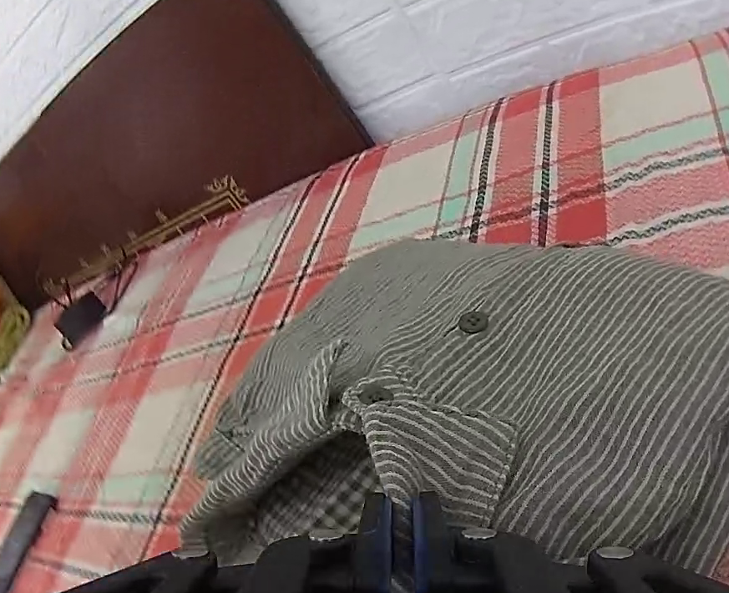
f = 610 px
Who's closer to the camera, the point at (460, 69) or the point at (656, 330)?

The point at (656, 330).

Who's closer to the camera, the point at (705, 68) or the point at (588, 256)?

The point at (588, 256).

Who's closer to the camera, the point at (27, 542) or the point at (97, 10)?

The point at (27, 542).

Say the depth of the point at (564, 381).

~0.205 m.

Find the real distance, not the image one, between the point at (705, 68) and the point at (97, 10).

~0.572 m.

